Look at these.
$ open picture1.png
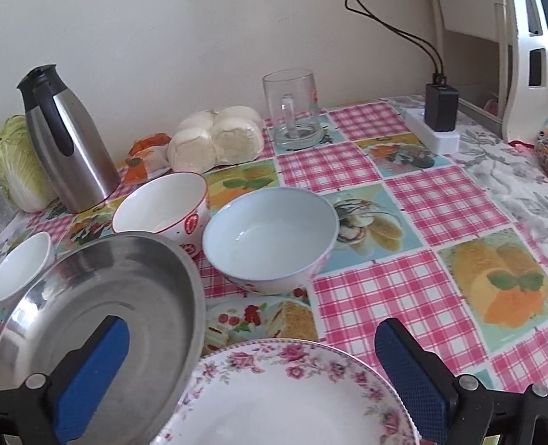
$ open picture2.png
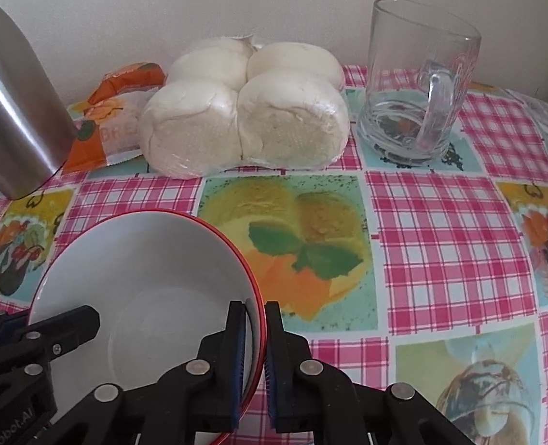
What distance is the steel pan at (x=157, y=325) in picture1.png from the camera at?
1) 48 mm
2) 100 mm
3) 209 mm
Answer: 3) 209 mm
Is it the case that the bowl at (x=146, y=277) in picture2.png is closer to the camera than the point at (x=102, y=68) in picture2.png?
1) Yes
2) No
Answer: 1) Yes
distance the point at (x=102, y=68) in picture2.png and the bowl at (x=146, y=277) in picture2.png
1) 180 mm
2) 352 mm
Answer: 2) 352 mm
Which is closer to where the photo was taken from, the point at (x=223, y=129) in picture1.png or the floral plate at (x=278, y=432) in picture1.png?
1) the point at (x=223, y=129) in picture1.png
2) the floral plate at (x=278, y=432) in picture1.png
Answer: 2) the floral plate at (x=278, y=432) in picture1.png
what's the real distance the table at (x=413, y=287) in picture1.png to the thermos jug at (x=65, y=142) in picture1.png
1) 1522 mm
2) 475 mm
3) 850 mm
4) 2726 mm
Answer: 2) 475 mm
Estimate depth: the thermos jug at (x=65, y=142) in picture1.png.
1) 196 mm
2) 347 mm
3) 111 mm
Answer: 2) 347 mm
